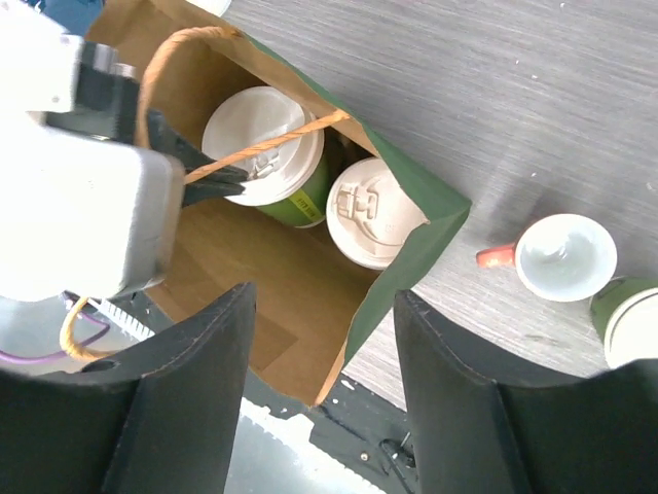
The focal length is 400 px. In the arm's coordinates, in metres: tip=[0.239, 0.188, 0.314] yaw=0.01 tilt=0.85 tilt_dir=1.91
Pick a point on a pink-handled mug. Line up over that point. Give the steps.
Pink-handled mug: at (563, 257)
Going straight down, the gripper lands at: (401, 254)
Error right in the picture: about 0.128 m
Error up in the picture: about -0.008 m
Picture right, in the arm's axes = (cos(yaw), sin(yaw)) = (cos(0.01), sin(0.01)) = (1.000, 0.010)
Picture up, in the arm's axes = (-sin(yaw), cos(yaw)) = (-0.010, 1.000)
Move = error right * picture right + error up * picture up = 0.128 * (1.000, 0.010) + (-0.008) * (-0.010, 1.000) = (0.128, -0.007) m
Target = tip + move = (0.239, 0.188) + (0.128, -0.007) = (0.367, 0.181) m
Length of the move = sqrt(0.128^2 + (-0.007)^2) = 0.128 m
Lined up before the move (within 0.02 m)? 0.128 >= 0.02, so no
